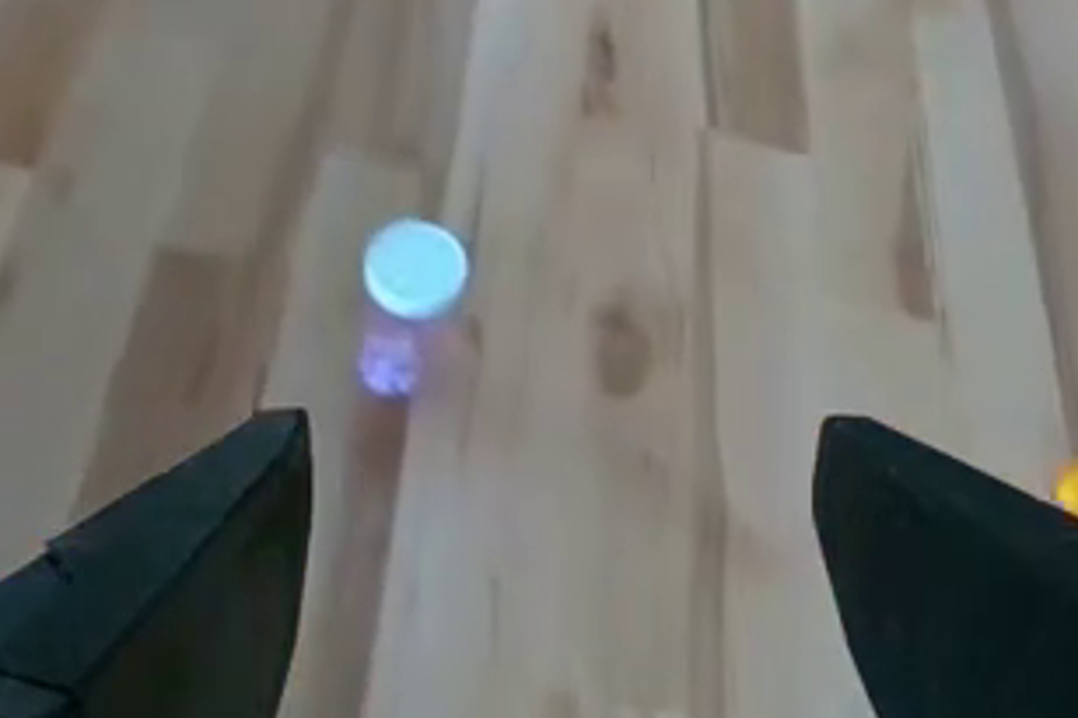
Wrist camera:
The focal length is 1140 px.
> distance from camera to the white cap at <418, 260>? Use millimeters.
302 millimeters
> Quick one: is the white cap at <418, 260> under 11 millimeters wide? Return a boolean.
False
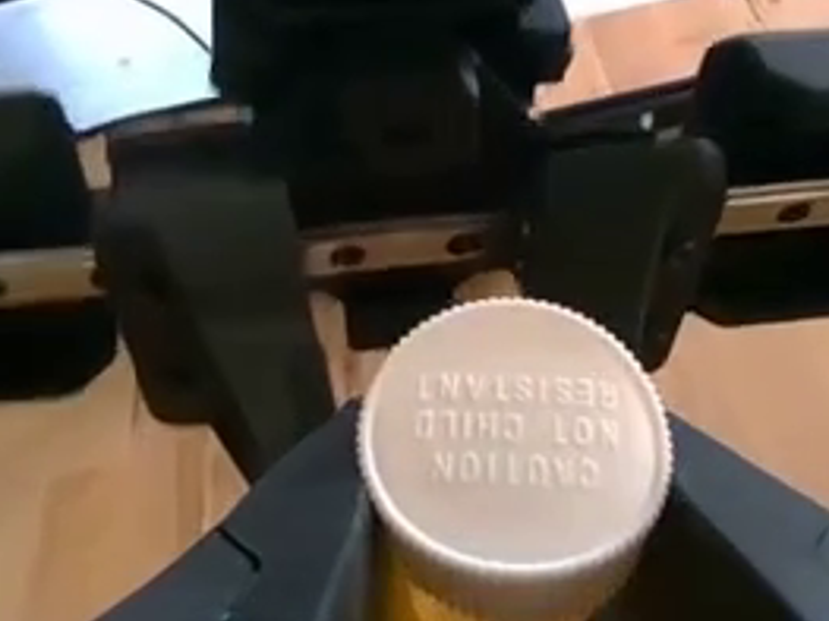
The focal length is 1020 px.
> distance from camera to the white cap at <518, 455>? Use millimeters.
83 millimeters
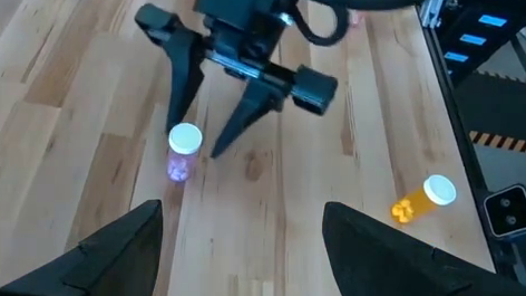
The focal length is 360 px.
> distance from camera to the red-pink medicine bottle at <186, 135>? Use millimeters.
296 millimeters
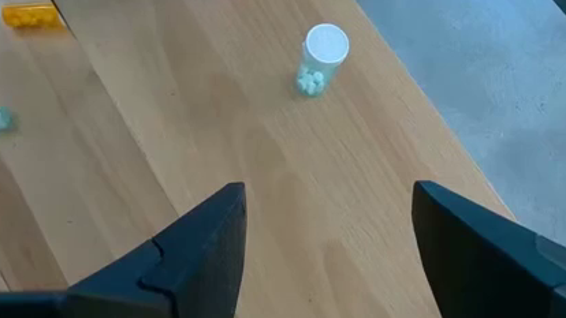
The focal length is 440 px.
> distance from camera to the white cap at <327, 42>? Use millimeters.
266 millimeters
